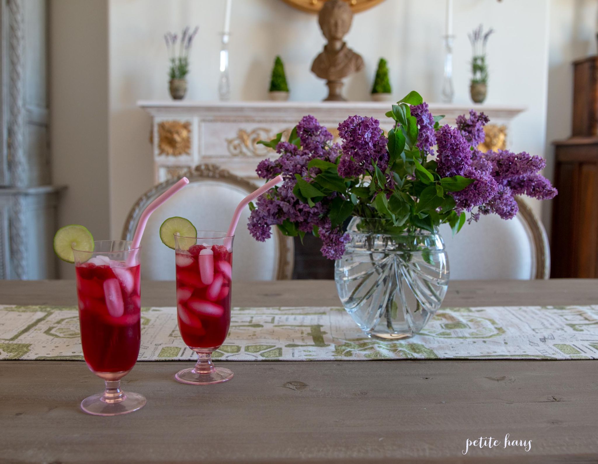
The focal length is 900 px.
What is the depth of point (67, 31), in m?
3.395
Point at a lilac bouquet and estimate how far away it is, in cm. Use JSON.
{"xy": [389, 177], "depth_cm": 112.8}
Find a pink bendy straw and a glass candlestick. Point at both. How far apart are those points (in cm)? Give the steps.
Pink bendy straw: at (154, 208), depth ≈ 100.1 cm
Glass candlestick: at (224, 70), depth ≈ 305.9 cm
Offset in the image plane ≈ 53.2 cm
Depth offset = 305.9 − 100.1 = 205.8 cm
Distance = √(offset in the image plane² + depth offset²) = √(53.2² + 205.8²) = 212.6 cm
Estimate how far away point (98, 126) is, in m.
3.478
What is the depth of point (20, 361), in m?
1.146
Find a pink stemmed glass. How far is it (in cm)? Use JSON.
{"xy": [110, 321], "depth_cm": 99.8}
